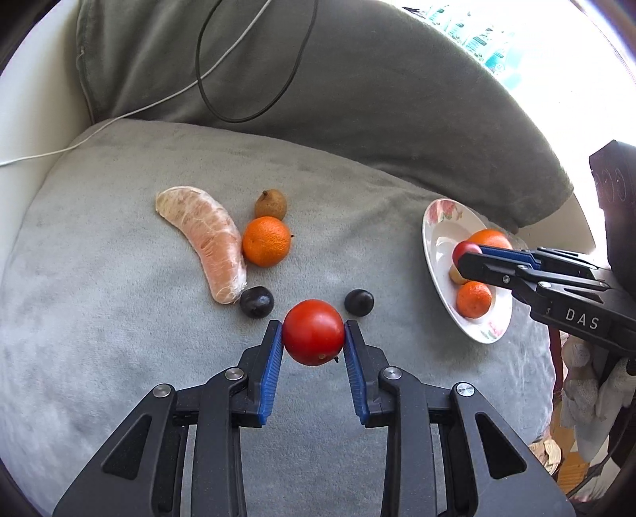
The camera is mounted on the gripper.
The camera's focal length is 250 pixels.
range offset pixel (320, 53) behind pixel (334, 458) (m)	0.031
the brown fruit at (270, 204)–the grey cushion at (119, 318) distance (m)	0.147
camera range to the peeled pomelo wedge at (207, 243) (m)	0.167
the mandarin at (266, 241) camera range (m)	0.168
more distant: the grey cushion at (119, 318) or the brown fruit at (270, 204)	brown fruit
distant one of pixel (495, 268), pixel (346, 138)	pixel (346, 138)
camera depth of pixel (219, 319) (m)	0.161
